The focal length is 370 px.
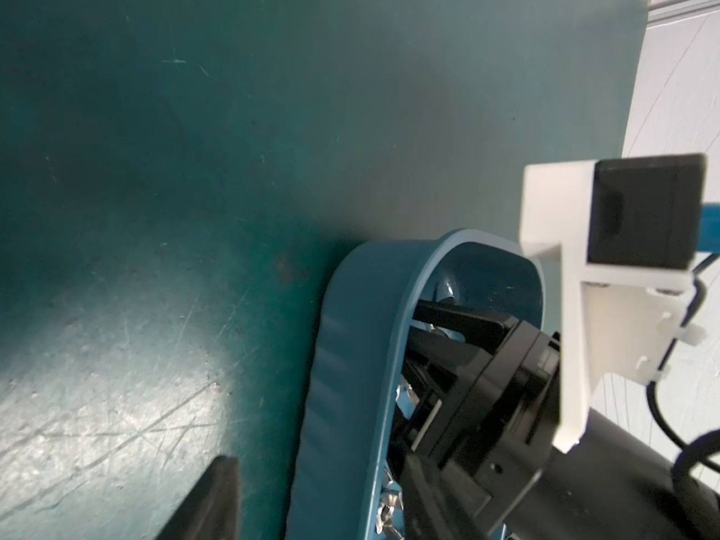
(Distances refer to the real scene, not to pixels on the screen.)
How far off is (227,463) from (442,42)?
0.26m

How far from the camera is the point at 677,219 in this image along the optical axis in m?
0.11

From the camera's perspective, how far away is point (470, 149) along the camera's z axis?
0.954 ft

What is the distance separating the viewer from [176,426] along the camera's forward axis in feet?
0.49

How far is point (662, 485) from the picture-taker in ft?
0.53

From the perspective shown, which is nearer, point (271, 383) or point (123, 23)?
point (123, 23)

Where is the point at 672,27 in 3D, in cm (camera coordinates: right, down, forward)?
(48.6, -35.6, 63.3)

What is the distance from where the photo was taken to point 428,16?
0.768 ft

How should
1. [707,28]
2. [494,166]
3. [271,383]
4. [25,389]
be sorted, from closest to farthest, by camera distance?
[25,389] < [271,383] < [494,166] < [707,28]

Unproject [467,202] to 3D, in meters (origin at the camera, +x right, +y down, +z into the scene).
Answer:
(0.082, -0.049, 0.298)

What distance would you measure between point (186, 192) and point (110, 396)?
7.7 cm

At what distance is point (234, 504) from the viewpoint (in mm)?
88

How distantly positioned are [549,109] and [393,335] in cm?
34.4

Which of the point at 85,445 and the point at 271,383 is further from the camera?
the point at 271,383

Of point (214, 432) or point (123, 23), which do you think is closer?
point (123, 23)

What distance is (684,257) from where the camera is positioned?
112mm

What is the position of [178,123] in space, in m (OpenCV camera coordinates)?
(-0.069, -0.052, 0.134)

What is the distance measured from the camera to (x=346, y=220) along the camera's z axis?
204 mm

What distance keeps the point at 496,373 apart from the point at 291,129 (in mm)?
140

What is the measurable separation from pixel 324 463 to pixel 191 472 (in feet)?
0.20

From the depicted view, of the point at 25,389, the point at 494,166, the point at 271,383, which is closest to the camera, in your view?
the point at 25,389

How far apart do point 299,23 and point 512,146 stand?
239mm

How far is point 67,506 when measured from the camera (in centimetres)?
12.2
